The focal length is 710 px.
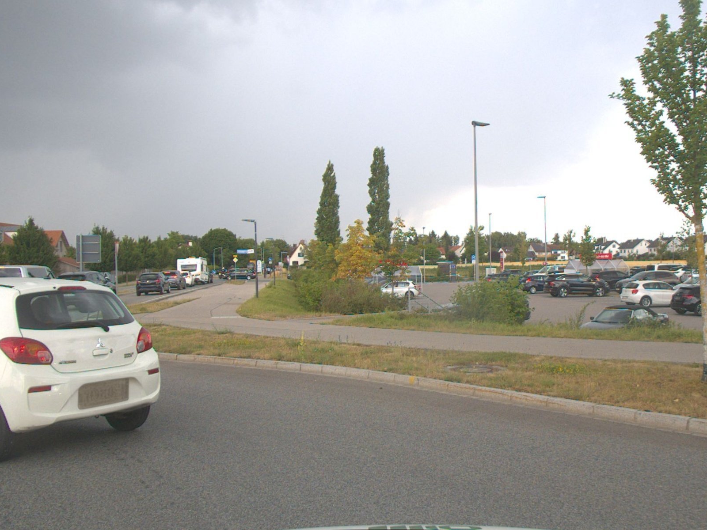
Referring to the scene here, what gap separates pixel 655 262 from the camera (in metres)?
71.1

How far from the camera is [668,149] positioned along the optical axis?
29.4 ft

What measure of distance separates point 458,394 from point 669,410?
2.63 m

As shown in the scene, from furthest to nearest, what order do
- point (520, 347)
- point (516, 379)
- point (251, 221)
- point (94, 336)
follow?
point (251, 221)
point (520, 347)
point (516, 379)
point (94, 336)

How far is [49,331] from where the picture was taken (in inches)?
236

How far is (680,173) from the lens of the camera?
29.1 ft

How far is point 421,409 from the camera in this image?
8.08 m

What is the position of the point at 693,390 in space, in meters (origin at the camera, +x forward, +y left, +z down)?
(8.59, -4.18, 1.47)

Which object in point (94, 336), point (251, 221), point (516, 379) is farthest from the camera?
point (251, 221)

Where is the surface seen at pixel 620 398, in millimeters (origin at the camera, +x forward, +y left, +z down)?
(7990, -3032, 1446)

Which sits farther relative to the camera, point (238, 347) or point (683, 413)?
point (238, 347)

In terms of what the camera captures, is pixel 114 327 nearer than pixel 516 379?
Yes

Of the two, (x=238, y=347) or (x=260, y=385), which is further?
(x=238, y=347)

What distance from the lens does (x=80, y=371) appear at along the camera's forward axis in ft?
19.8

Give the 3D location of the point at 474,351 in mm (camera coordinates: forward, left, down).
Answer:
(12518, -2132, 1462)

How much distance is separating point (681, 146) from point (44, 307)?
7.46m

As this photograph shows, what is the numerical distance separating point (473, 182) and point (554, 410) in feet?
73.8

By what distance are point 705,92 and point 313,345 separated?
813cm

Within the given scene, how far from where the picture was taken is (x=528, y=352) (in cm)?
1215

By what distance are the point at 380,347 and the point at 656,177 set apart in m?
6.38

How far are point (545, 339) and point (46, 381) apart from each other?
36.0ft

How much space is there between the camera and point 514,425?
710 cm

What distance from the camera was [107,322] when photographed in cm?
638
